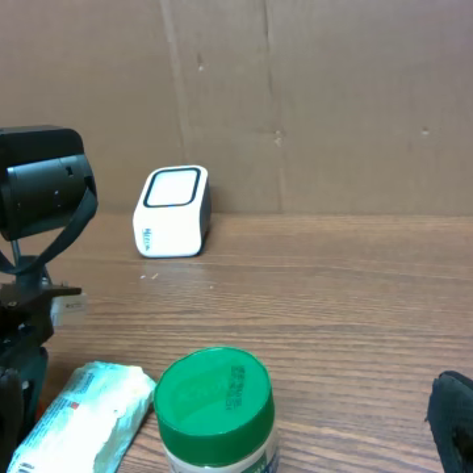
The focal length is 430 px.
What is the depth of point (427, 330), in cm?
37.5
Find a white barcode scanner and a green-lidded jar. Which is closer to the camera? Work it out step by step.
White barcode scanner: pixel (171, 218), depth ≈ 54.3 cm
Green-lidded jar: pixel (214, 402), depth ≈ 22.6 cm
Depths: 22.6 < 54.3
Closer to the camera: green-lidded jar
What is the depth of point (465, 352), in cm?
34.5
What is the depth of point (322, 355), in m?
0.364
